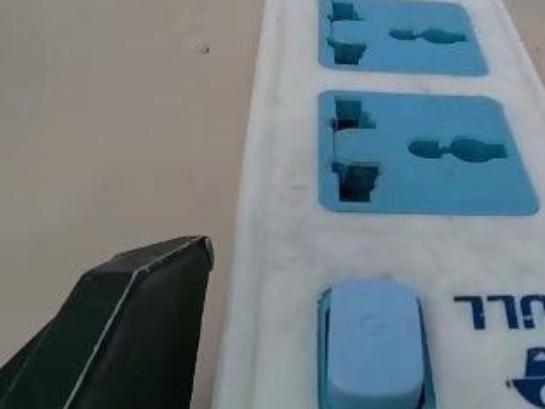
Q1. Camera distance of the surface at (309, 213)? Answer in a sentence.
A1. The surface at (309, 213) is at a depth of 3.7 in.

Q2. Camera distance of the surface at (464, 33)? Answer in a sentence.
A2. The surface at (464, 33) is at a depth of 5.3 in.

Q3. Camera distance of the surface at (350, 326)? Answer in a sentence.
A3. The surface at (350, 326) is at a depth of 3.0 in.

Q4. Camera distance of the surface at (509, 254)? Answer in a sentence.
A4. The surface at (509, 254) is at a depth of 3.4 in.

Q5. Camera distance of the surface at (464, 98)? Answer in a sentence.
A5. The surface at (464, 98) is at a depth of 4.6 in.

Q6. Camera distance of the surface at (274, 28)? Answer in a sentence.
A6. The surface at (274, 28) is at a depth of 5.4 in.

